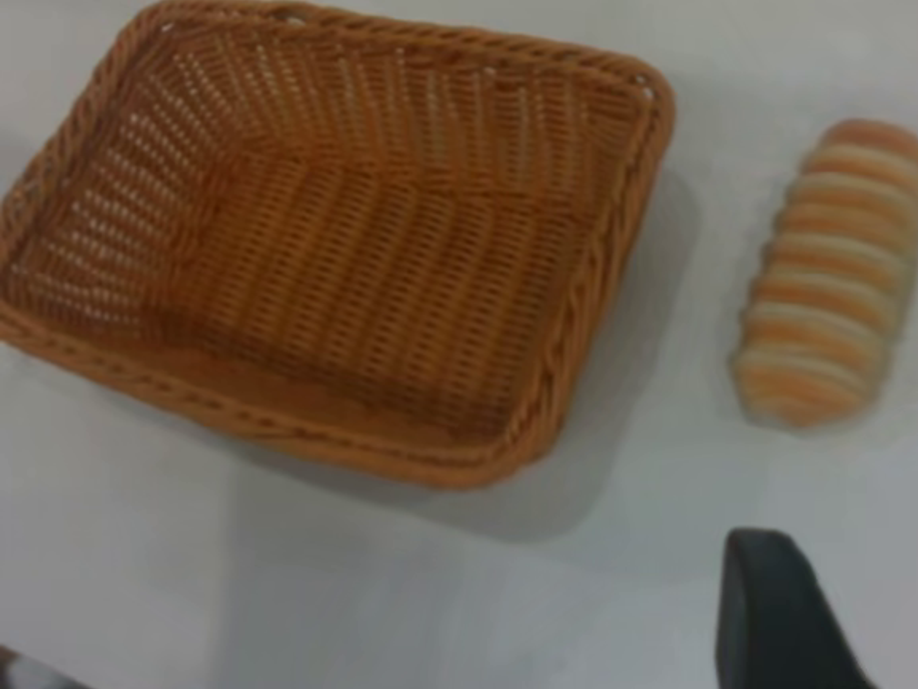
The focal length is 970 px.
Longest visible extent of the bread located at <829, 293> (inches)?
approx. 5.7 in
